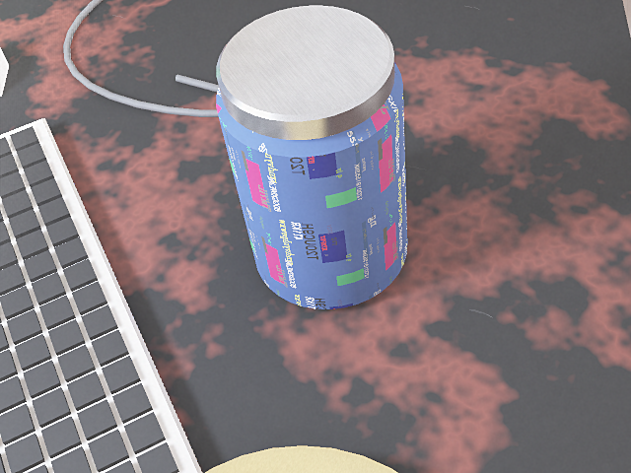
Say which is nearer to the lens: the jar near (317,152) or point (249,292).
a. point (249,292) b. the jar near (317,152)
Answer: b
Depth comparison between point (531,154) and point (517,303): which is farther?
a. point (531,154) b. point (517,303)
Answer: a
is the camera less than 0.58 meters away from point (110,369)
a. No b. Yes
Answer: b
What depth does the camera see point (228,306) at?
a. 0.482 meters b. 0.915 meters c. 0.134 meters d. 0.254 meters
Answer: a
